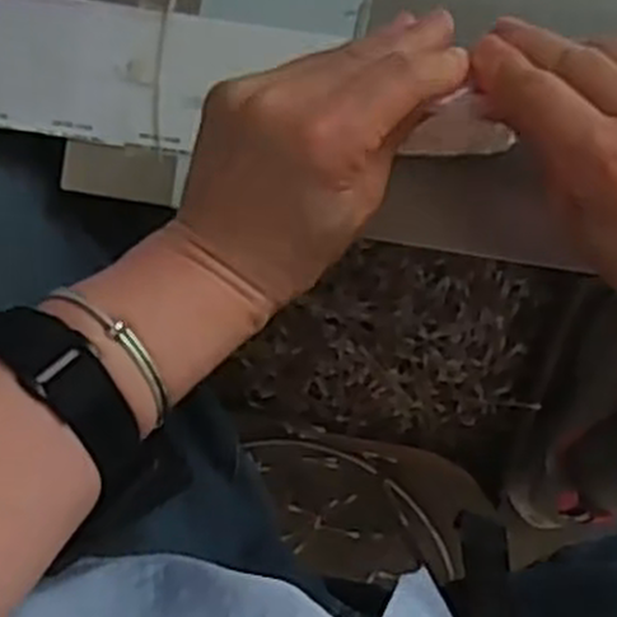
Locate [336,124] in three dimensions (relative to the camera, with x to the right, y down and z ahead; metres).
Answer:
(0.009, -0.062, 0.346)

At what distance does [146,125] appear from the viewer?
46.5cm

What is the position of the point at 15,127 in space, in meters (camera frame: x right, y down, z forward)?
(-0.136, -0.083, 0.466)

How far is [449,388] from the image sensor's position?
870 millimetres

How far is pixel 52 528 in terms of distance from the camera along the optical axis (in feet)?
1.078

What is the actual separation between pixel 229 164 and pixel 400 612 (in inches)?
7.05

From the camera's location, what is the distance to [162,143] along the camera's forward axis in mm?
468

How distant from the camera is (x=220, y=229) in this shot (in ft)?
1.226

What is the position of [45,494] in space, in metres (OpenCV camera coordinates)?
(-0.086, 0.061, 0.321)

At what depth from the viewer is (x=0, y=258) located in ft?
1.511

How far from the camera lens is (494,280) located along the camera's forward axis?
2.901 feet

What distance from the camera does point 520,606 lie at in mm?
448

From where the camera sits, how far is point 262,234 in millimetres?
367

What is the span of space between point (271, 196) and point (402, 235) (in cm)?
16.8

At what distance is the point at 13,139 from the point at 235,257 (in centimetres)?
16.8
